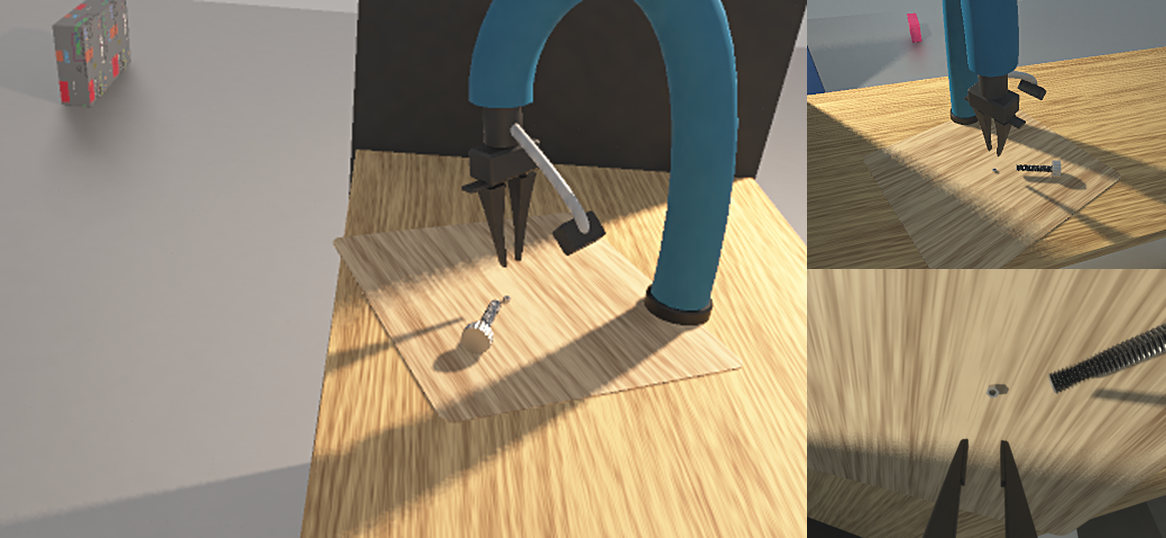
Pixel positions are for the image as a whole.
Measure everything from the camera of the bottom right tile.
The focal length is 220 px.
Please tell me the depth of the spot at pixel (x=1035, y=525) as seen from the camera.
The depth is 323 mm.
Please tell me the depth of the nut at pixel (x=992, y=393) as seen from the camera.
The depth is 182 mm.
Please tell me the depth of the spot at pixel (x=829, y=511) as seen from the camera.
The depth is 402 mm.
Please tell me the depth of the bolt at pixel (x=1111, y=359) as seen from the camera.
The depth is 129 mm.
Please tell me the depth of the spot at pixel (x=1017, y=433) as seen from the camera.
The depth is 210 mm.
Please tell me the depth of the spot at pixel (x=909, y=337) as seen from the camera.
The depth is 163 mm.
